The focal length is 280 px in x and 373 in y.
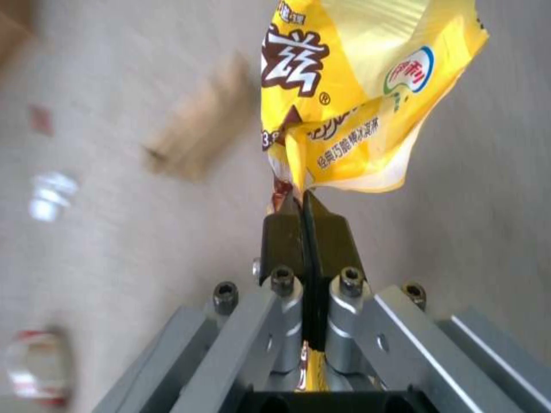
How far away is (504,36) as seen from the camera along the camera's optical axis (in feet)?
0.911

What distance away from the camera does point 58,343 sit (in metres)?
0.356

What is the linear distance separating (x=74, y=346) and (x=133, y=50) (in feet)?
0.983

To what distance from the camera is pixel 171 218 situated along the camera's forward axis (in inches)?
12.75

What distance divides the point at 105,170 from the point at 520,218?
471 millimetres

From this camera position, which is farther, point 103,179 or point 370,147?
point 103,179

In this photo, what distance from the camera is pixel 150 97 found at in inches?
14.21

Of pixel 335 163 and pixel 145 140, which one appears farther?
pixel 145 140

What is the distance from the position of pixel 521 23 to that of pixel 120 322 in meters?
0.492

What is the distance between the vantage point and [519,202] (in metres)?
0.259

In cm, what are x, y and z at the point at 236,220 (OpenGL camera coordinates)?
(-4.3, -1.2, -29.9)

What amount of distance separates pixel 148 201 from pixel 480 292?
0.363 m

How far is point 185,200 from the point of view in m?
0.322

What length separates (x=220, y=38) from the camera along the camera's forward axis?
0.337m

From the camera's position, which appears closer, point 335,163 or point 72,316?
point 335,163

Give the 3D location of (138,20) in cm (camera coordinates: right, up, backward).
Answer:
(-19.2, 19.3, -38.5)

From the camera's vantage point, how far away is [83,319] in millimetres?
347

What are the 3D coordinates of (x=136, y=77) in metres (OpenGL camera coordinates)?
(-0.186, 0.128, -0.371)

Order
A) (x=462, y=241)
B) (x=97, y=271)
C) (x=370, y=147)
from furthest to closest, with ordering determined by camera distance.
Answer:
(x=97, y=271), (x=462, y=241), (x=370, y=147)

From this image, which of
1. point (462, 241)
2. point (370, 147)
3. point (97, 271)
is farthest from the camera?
point (97, 271)

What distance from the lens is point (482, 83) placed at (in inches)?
10.97

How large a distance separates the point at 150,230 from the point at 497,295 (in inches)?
14.35

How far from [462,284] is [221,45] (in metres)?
0.326
